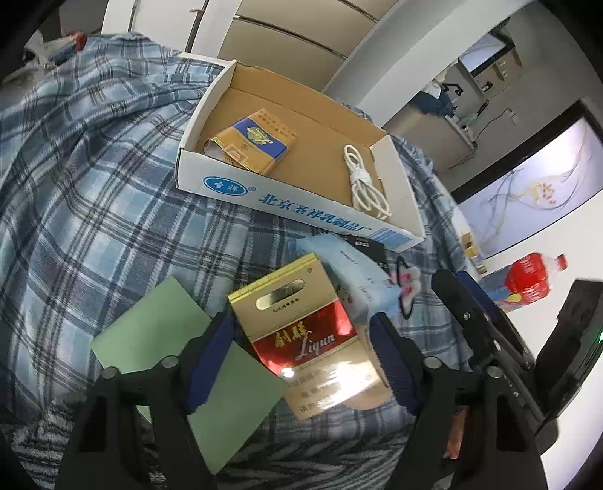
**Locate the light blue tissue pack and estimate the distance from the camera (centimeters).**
[357, 274], 14.0 centimetres

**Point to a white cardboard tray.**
[264, 199]

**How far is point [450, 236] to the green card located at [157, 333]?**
35.1 centimetres.

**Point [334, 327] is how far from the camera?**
12.2 centimetres.

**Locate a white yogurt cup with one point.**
I don't see any white yogurt cup in this image.

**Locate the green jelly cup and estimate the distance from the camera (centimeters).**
There isn't a green jelly cup in this view.

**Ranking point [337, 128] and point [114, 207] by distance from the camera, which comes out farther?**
Point [337, 128].

